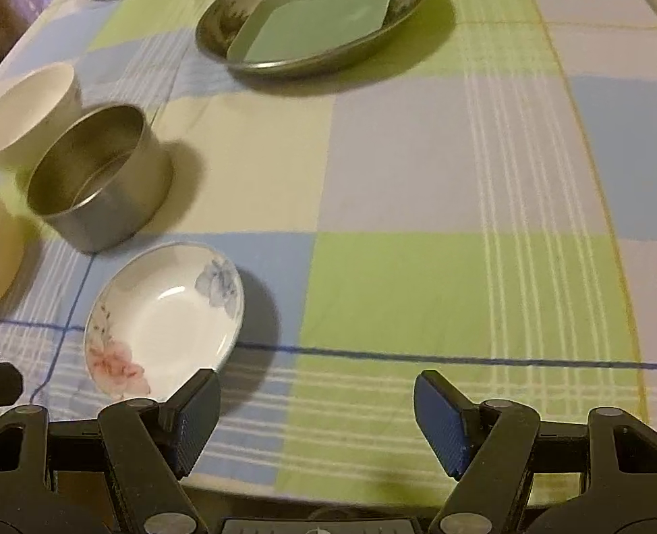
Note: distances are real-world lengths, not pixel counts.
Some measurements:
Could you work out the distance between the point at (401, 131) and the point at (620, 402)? 21.6 centimetres
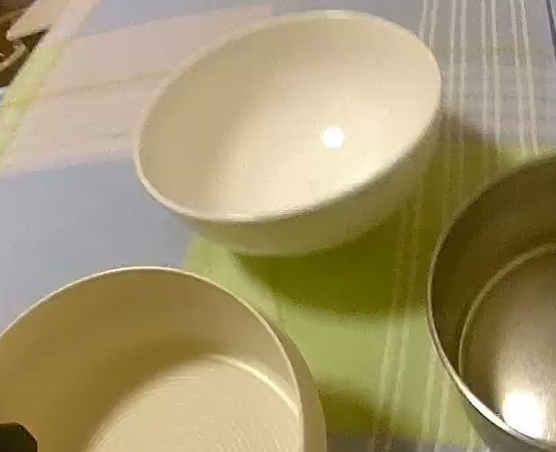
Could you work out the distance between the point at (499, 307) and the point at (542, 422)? 4.8 centimetres
